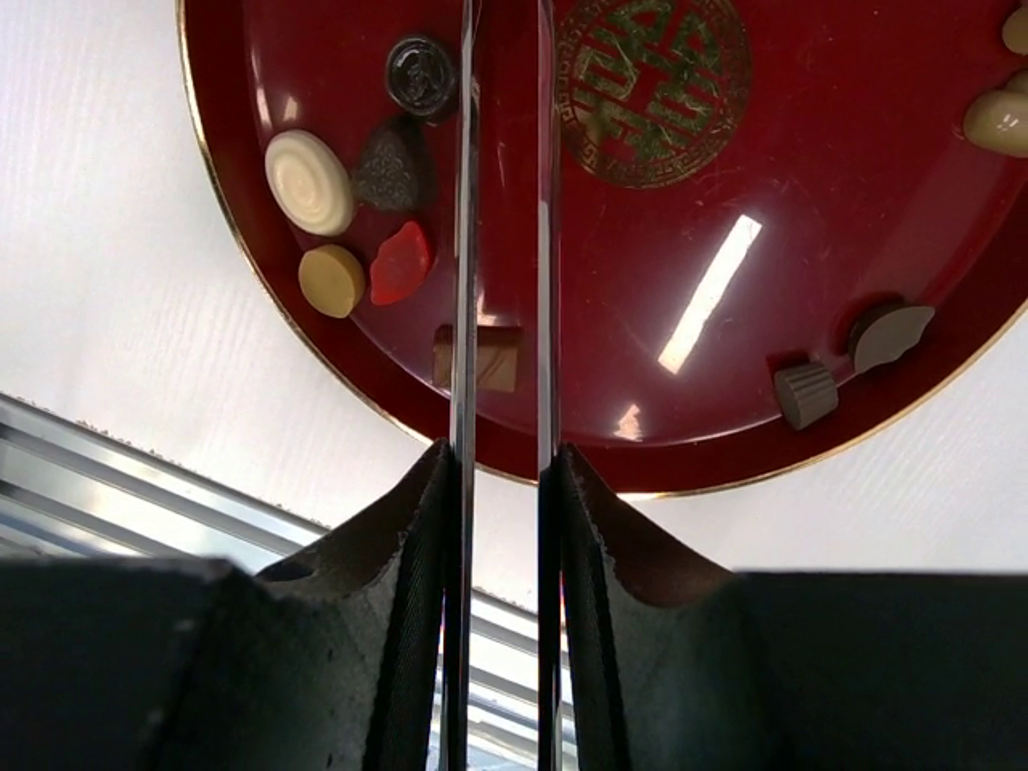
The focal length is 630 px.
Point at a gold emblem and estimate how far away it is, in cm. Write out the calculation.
Location: (651, 71)
Opposite edges: (558, 93), (747, 93)
Size in pixels = 747 - 558 = 189 px
True size ≈ 6.6 cm
Depth = focal length · true size / size in pixels = 630 · 6.6 / 189 = 22.0 cm
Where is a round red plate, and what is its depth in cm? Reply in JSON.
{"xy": [776, 177], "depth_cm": 22.6}
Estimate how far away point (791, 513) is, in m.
0.278
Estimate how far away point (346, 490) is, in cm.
28.3
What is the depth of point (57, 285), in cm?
25.4
